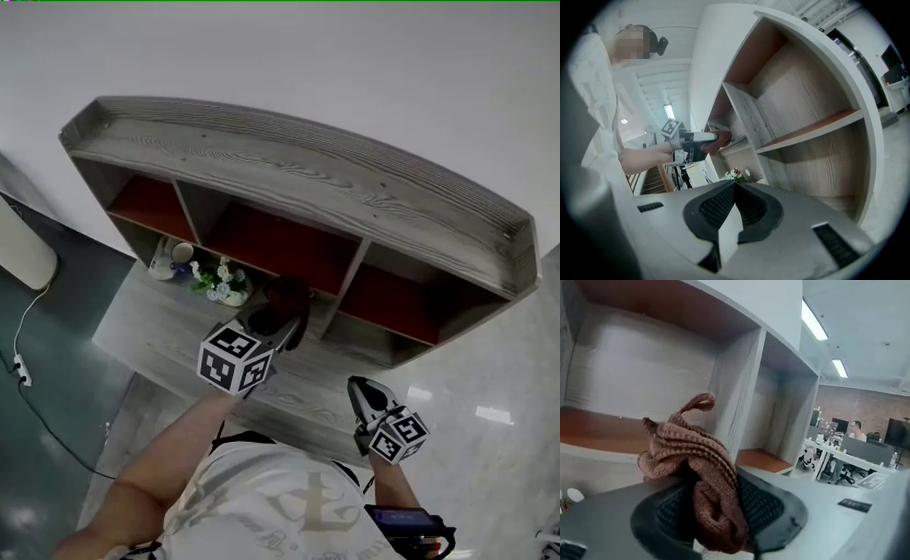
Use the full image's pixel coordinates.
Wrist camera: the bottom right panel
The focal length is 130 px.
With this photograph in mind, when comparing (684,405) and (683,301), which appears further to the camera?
(684,405)

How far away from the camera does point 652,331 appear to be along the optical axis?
0.586 feet

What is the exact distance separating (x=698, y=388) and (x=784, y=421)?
0.297m

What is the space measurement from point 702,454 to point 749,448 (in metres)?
0.358

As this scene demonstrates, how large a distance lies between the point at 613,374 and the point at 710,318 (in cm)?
20.5

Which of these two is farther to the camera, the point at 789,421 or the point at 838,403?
the point at 838,403

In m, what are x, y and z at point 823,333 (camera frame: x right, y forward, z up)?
(1.443, 1.560, 1.284)

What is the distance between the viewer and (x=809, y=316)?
51.07 inches

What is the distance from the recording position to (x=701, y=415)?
287 millimetres

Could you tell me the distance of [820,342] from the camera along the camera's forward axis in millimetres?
2396

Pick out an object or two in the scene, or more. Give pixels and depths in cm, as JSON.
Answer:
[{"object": "brown knitted cloth", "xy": [700, 466], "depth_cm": 8.7}, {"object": "upright divider", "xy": [733, 389], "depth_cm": 21.0}]

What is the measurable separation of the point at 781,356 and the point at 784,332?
9.17 inches

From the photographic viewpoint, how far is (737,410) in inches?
7.81

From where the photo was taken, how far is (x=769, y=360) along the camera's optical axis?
0.311m

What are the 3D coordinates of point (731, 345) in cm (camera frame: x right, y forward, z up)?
(-0.5, 22.9, 14.9)

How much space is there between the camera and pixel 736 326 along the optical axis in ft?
0.602

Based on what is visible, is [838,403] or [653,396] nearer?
[653,396]

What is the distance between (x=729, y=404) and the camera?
0.708ft
